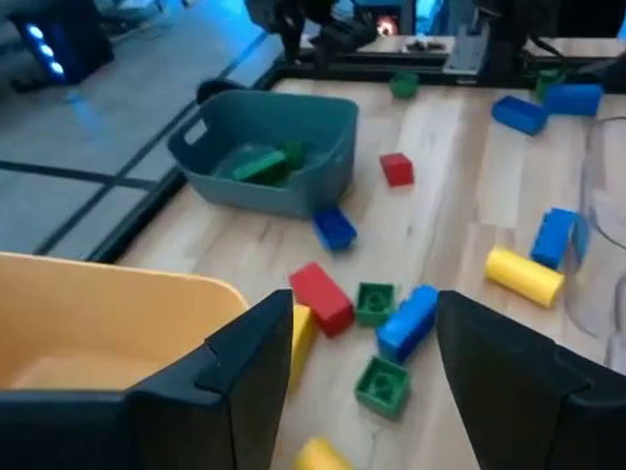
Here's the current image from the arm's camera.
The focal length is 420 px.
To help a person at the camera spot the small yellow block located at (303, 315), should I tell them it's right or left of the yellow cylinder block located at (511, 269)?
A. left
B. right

A

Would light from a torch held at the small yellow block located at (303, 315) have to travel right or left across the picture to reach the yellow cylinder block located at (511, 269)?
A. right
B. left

A

